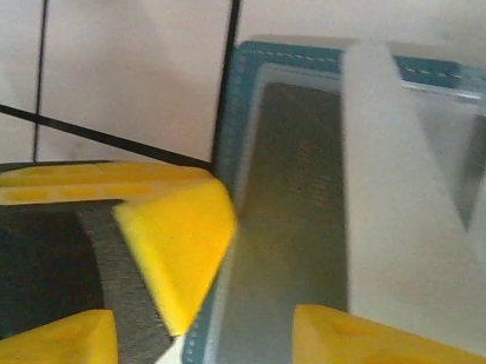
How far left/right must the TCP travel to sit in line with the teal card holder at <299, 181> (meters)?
Best guess: 0.026 m to the right.
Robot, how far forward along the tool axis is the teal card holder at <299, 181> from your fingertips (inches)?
Roughly 1.6 in ahead of the tips.
